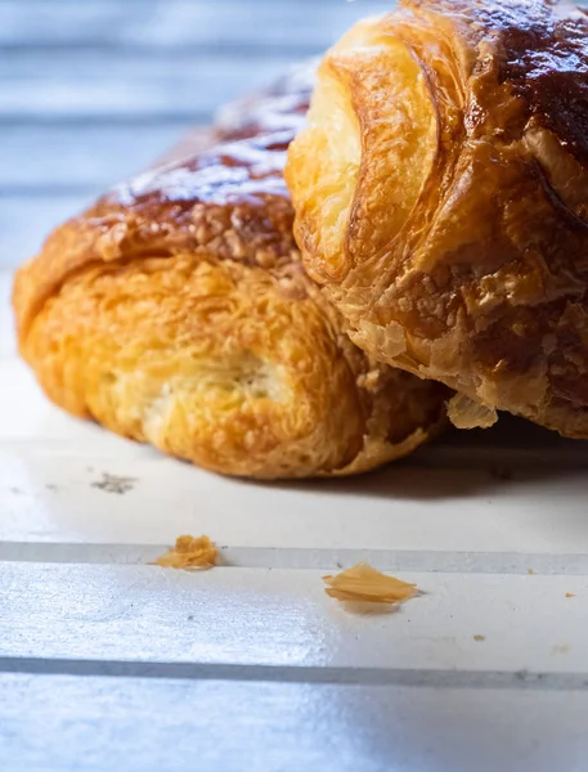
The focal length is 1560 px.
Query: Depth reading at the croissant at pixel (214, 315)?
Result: I'd estimate 29.1 cm.
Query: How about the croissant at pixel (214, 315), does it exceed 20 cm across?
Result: No.
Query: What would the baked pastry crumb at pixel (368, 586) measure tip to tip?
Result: I make the baked pastry crumb at pixel (368, 586) about 1.6 cm.
